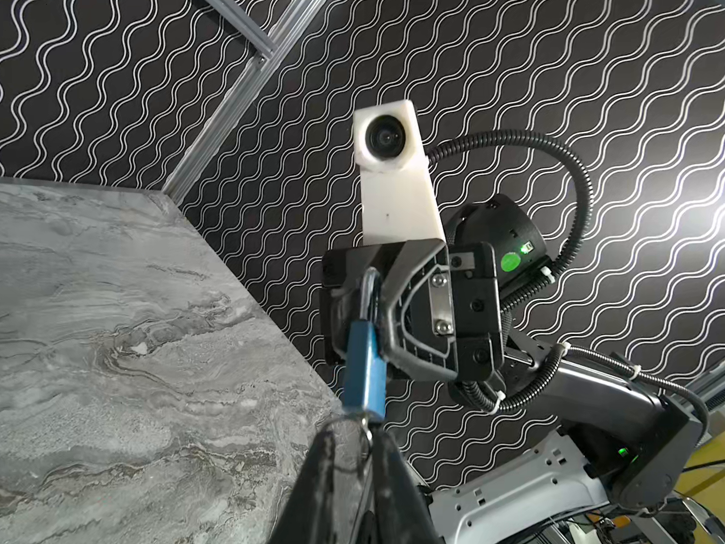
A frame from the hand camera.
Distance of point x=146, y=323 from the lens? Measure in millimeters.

493

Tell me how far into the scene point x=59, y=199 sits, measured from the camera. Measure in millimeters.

515

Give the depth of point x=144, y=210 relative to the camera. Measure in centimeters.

65.7

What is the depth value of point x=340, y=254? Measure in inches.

7.3

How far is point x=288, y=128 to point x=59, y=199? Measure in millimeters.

427

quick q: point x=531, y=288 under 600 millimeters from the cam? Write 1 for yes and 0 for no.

1

